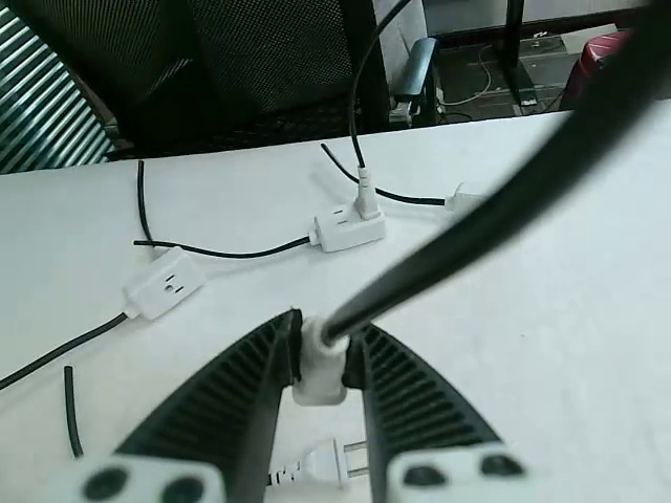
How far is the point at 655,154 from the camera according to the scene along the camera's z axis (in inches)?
12.88

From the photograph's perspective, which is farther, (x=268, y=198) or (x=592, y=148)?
(x=268, y=198)

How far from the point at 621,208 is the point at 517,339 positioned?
0.391 ft

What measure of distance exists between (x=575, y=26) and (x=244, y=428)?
1.584 metres

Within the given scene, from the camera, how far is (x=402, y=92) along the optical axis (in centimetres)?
60.1

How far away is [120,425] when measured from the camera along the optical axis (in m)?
0.282

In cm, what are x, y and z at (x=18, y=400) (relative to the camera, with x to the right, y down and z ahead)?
(-20.2, 10.1, 30.9)

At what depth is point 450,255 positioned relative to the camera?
65 mm

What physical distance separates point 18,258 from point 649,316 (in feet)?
1.501

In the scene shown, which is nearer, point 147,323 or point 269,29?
point 147,323

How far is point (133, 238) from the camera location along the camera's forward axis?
0.387m

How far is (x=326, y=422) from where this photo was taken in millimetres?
258

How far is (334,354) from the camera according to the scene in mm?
117

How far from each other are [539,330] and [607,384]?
0.041 metres

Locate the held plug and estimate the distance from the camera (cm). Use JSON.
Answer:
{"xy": [318, 372], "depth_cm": 12.2}

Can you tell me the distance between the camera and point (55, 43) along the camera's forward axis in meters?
0.580

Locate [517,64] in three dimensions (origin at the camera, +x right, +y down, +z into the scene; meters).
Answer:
(0.512, -0.491, 1.303)

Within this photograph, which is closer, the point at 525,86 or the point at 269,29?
the point at 269,29
